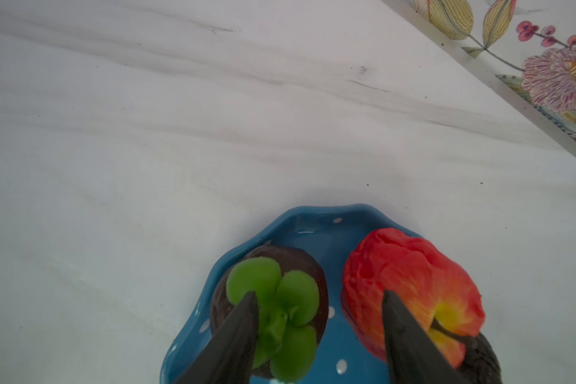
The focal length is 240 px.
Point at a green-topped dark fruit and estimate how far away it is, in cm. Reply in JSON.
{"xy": [292, 290], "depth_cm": 10.7}
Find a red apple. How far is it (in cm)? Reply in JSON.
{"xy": [413, 287], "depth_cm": 11.4}
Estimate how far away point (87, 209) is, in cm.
14.9
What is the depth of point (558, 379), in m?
0.21
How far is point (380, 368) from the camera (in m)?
0.16
